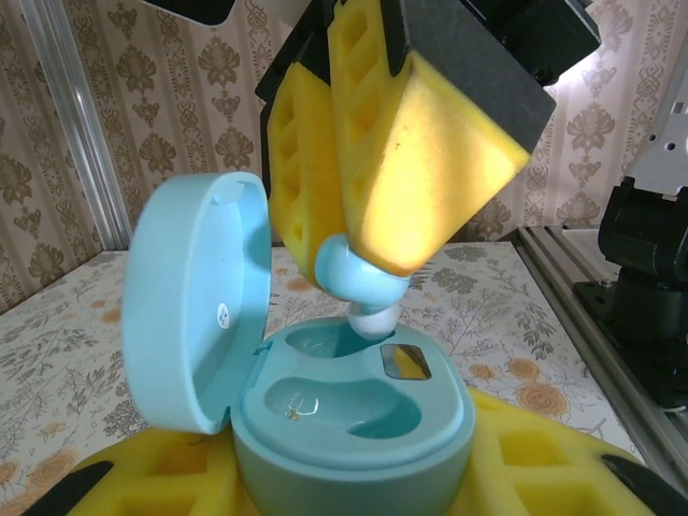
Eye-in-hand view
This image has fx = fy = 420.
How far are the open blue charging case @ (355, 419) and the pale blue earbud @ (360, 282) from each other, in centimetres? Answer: 2.6 centimetres
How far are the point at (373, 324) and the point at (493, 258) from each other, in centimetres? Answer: 55.3 centimetres
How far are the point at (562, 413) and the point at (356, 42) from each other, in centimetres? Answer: 34.0 centimetres
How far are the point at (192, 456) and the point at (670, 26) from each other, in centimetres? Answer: 76.5 centimetres
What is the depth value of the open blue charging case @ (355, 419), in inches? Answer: 2.7 inches
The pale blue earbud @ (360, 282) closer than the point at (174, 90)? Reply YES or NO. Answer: YES
